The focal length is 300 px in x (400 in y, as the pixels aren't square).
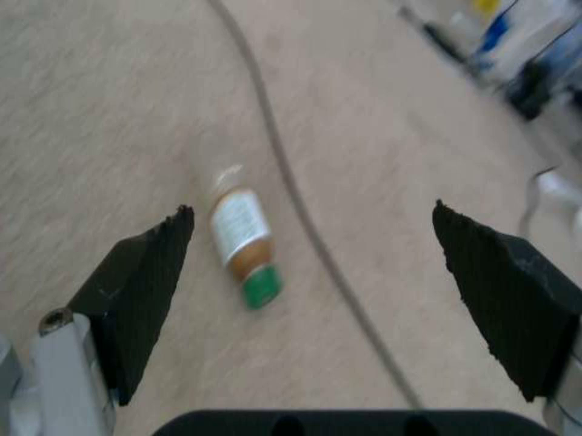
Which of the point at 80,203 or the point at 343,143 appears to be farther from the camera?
the point at 343,143

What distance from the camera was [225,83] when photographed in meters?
0.47

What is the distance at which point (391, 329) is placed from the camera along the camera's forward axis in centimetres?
37.6

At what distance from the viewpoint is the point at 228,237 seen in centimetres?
27.1

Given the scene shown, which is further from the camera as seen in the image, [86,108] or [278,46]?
[278,46]

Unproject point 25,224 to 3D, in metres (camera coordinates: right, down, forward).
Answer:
(-0.224, 0.005, 0.245)

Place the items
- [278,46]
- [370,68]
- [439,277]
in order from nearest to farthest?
[439,277] → [278,46] → [370,68]

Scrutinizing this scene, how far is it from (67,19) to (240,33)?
277 millimetres

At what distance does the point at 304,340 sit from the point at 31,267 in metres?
0.24

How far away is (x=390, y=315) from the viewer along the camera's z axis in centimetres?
38.8

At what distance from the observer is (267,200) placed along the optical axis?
384 mm

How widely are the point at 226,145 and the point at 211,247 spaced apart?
0.421 ft

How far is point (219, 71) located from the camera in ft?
1.55

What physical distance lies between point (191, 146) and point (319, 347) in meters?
0.24

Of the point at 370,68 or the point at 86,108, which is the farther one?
the point at 370,68

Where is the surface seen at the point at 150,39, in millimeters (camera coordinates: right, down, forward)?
(-210, -198, 434)

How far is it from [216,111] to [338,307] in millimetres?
266

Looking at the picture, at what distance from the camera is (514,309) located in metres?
0.09

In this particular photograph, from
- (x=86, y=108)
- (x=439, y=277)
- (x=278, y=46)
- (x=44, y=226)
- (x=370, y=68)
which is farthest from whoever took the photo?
(x=370, y=68)

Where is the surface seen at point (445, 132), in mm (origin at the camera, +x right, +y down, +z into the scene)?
(420, -173, 802)

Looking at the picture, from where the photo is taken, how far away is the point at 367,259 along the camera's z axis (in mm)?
419

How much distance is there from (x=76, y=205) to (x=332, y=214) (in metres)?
0.31

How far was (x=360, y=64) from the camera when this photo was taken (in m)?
0.76
